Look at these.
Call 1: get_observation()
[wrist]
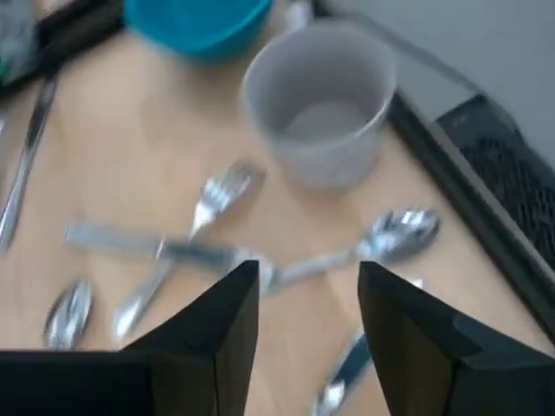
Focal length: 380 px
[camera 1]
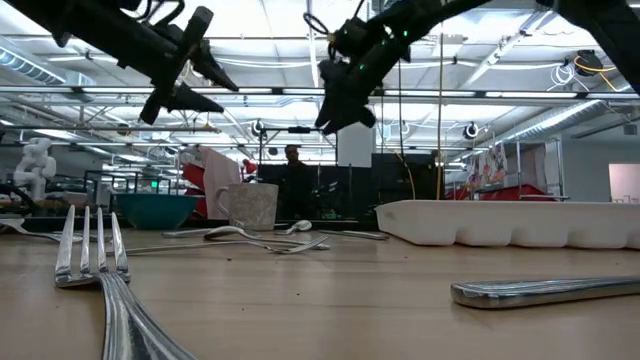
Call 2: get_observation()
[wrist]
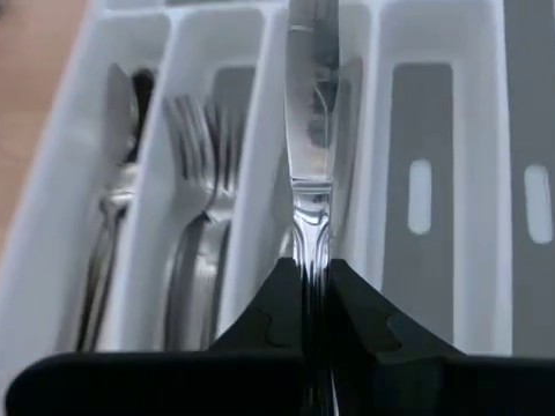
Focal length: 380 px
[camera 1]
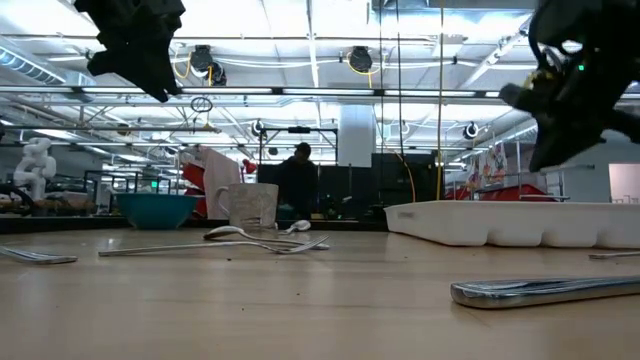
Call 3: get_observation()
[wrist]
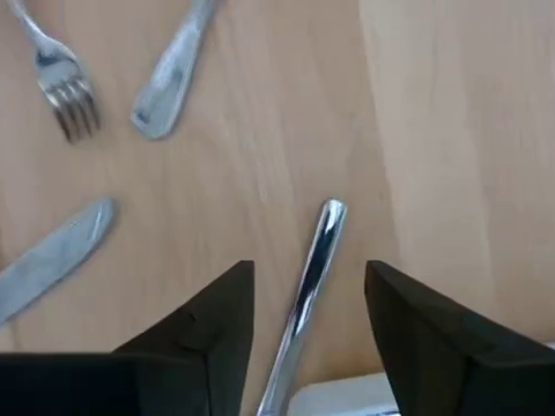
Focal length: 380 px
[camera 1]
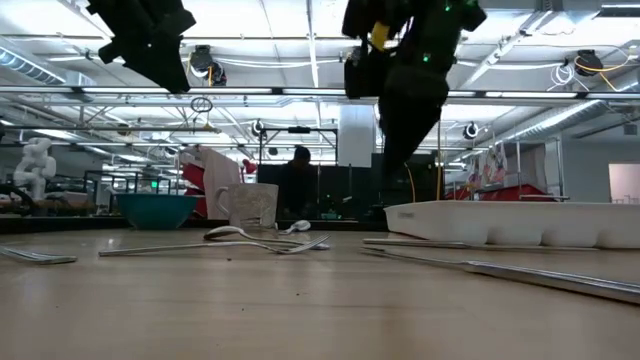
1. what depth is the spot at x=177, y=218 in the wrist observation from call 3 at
17.8 cm
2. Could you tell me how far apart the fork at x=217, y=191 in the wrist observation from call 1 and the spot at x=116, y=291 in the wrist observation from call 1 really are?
13.1 cm
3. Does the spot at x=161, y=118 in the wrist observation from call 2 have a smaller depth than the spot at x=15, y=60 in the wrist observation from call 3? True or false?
False
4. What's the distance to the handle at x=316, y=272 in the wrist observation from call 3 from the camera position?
18.0 cm
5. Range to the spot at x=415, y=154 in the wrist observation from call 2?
20.7 cm
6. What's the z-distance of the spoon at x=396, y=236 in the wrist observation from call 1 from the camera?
28.1 cm
